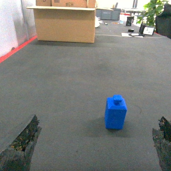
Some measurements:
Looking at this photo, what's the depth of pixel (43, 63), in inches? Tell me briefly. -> Roughly 30.2 inches.
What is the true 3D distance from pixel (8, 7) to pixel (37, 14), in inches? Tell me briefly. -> 8.3 inches or so.
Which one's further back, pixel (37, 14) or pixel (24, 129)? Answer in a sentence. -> Pixel (37, 14) is more distant.
